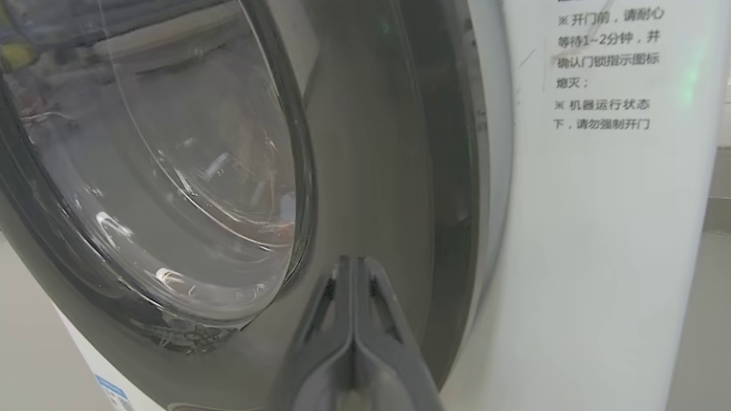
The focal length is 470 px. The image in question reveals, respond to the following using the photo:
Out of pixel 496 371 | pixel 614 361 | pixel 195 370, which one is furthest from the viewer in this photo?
pixel 195 370

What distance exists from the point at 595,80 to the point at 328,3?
8.1cm

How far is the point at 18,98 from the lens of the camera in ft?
1.054

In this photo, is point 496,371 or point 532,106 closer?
point 532,106

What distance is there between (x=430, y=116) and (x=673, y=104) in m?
0.068

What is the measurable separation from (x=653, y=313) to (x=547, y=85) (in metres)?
0.088

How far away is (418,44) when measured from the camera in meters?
0.123

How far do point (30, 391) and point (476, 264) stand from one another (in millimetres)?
845

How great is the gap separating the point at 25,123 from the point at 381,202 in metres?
0.322

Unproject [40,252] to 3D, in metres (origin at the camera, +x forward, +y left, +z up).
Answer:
(0.352, 0.256, -0.038)

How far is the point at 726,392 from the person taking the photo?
54.5 centimetres

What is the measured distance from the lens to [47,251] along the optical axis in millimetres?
350

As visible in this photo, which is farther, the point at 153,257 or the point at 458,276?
the point at 153,257

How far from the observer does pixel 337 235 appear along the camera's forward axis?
174 mm

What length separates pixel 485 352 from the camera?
21.2 cm

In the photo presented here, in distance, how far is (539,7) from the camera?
0.450 feet

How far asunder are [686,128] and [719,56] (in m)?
0.020

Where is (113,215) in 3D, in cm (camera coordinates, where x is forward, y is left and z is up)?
(34.8, 19.4, -0.8)

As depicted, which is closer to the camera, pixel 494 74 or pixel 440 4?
pixel 440 4

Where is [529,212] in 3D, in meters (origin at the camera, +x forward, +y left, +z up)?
(0.170, -0.058, -0.003)

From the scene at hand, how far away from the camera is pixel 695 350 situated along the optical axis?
60.6 centimetres

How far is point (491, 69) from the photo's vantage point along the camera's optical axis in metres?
0.146

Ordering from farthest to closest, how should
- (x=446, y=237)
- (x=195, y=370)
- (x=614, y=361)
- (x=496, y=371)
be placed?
(x=195, y=370) > (x=496, y=371) > (x=614, y=361) > (x=446, y=237)
